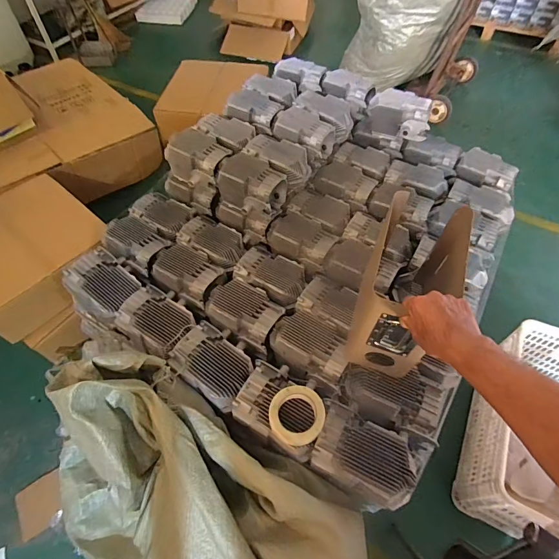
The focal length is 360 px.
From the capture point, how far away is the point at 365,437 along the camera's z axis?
2.430ft

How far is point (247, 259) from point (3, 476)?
1106 mm

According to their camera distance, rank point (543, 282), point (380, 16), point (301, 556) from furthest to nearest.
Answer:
point (380, 16) > point (543, 282) > point (301, 556)

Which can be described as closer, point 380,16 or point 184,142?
point 184,142

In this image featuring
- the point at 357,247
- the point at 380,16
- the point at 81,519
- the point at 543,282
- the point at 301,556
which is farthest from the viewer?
the point at 380,16

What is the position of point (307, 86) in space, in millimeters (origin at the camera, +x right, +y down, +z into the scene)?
(103, -710, 1339)

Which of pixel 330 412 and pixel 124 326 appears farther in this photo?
pixel 124 326

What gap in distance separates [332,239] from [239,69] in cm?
144.1

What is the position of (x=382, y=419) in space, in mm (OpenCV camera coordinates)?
(233, 318, 824)

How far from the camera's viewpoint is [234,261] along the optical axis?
1.059m

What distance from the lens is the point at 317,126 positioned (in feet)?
3.888

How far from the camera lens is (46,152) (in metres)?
1.781

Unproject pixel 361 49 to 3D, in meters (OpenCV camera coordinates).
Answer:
(0.531, -1.484, 2.344)

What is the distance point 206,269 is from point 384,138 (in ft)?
2.627

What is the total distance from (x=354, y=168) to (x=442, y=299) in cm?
82.7

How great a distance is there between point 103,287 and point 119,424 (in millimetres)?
356

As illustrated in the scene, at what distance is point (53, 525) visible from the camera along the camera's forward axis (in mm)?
1149

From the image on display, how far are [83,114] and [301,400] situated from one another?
1987 millimetres

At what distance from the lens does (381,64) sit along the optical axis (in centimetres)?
227.0

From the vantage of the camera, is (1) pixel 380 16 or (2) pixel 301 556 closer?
(2) pixel 301 556

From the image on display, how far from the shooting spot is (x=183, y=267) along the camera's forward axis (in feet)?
3.302

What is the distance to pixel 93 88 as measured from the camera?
210.0 centimetres

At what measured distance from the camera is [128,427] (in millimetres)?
802
